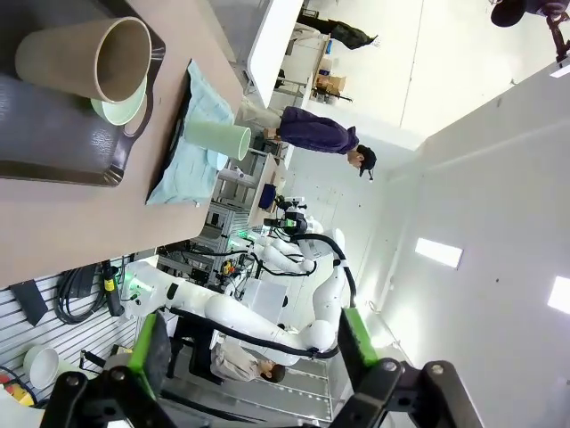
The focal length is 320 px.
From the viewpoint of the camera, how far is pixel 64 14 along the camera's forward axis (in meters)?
0.291

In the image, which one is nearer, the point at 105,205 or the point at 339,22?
the point at 105,205

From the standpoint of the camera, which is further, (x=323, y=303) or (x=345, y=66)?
(x=345, y=66)

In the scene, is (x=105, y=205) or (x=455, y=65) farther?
(x=455, y=65)

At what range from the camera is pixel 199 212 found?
3.748 ft

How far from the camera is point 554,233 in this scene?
138.0cm

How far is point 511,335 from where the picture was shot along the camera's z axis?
150.8cm

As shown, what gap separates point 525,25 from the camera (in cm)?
344.7

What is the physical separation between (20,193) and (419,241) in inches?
142.63

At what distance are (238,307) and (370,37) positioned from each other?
4877 millimetres

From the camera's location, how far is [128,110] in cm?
46.1

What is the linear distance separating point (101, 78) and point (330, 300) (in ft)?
3.564

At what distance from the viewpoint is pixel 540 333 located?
1263 mm

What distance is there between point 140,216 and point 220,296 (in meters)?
0.407

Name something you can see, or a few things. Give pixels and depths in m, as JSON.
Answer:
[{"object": "tan cup", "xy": [85, 58], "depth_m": 0.223}]

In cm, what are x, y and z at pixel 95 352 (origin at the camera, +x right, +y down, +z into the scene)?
(-59.9, 43.1, 88.2)

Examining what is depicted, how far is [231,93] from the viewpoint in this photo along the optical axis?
41.83 inches

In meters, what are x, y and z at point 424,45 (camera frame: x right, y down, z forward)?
(2.305, -2.779, 4.229)
